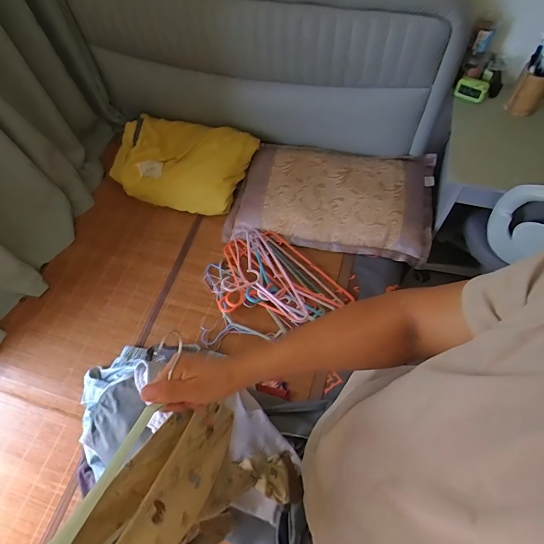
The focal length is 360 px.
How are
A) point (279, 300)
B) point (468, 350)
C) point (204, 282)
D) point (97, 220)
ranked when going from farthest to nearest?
point (97, 220) > point (204, 282) > point (279, 300) > point (468, 350)

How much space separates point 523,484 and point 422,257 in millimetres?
1126

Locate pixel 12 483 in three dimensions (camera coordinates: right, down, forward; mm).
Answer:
(-702, 571, 973)

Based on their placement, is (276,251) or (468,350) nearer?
(468,350)

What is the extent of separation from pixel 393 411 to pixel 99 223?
1286mm

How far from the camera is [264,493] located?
871mm

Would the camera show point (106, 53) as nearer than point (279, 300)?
No

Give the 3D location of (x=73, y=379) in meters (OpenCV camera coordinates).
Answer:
(-0.614, 0.333, 1.114)

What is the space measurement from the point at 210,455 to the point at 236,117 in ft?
4.31

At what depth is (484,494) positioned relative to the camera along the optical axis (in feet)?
0.80

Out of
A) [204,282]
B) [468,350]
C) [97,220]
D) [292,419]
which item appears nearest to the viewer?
[468,350]

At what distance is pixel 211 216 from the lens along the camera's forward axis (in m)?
1.37

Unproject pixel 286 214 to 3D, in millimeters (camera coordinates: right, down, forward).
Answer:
(51, -206, 1277)

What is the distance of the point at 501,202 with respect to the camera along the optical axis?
1.01 meters

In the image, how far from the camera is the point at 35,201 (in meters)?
1.21

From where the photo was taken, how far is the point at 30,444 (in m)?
1.02

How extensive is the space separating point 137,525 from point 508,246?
116.1 centimetres

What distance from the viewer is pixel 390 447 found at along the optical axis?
1.230ft

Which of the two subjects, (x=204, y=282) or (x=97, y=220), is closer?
(x=204, y=282)

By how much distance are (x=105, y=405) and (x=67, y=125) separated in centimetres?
99.5

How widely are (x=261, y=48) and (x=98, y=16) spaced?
0.56 metres

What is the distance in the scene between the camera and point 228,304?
3.726 feet

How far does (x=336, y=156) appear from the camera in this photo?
52.96 inches
